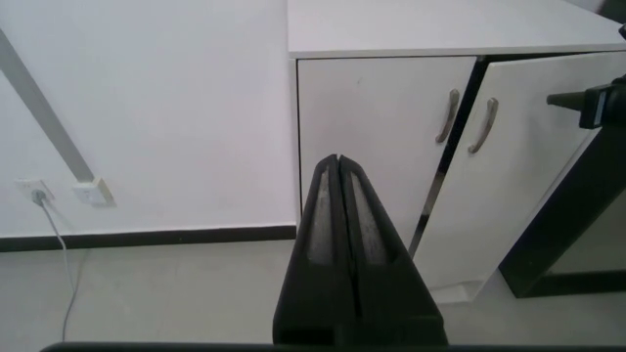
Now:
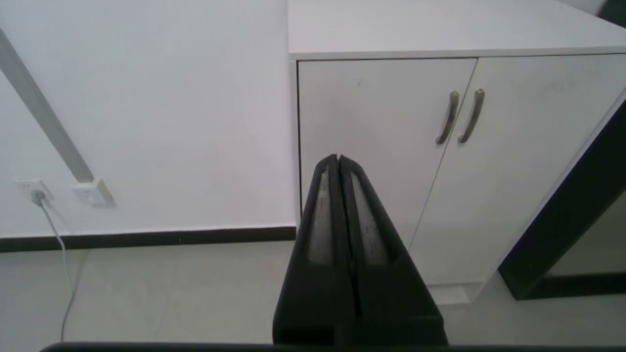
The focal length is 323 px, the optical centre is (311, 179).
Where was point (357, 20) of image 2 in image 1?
[357, 18]
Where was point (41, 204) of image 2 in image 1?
[42, 204]
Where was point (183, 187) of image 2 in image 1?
[183, 186]
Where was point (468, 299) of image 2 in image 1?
[468, 298]
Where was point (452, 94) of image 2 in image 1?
[452, 92]
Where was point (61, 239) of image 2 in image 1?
[61, 238]
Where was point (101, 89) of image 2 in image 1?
[100, 89]
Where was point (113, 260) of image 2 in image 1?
[114, 260]
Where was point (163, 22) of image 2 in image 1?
[163, 21]
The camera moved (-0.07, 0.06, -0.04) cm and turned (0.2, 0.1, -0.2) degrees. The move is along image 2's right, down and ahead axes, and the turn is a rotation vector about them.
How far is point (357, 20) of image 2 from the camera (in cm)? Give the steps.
Same point in image 1: (357, 18)
Lens distortion: small
With the camera's turn undone = (357, 18) rotated by (-0.2, -0.1, 0.2) degrees = (357, 20)
Parallax in x = 357 − 357 = 0 px, too small to triangulate
Estimated depth ≈ 48.8 cm
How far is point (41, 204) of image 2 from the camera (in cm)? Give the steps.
Same point in image 1: (42, 204)
Lens distortion: small
With the camera's turn undone = (42, 204) rotated by (-0.2, -0.1, 0.2) degrees = (41, 204)
Parallax in x = 41 − 41 = 0 px, too small to triangulate
Estimated depth ≈ 93.1 cm
